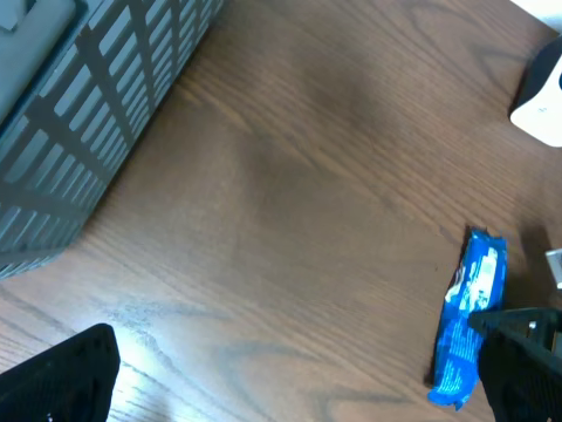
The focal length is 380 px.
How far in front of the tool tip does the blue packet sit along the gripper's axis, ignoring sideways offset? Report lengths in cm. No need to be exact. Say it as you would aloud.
twenty-eight centimetres

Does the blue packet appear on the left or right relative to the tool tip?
right

